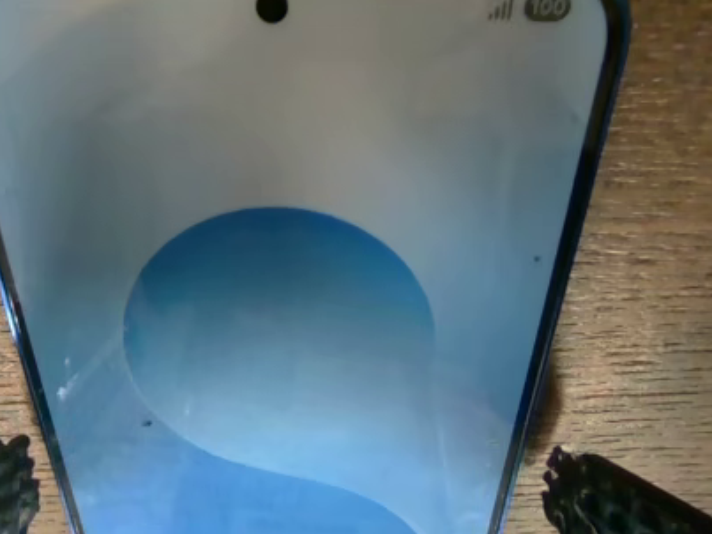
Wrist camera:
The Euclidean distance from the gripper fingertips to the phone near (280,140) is 6 centimeters.
